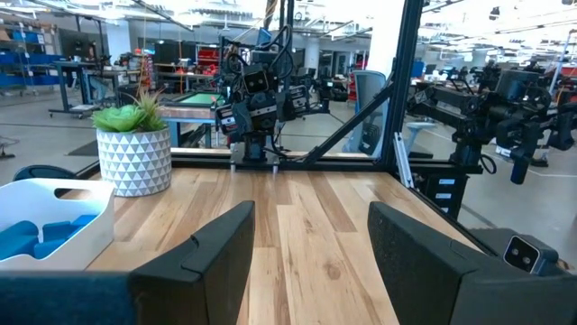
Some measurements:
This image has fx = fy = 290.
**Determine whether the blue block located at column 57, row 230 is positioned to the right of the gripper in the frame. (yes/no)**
No.

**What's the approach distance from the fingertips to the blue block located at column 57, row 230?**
23.7 cm.

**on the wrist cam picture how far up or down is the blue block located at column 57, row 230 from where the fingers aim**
Down 16.0 cm.

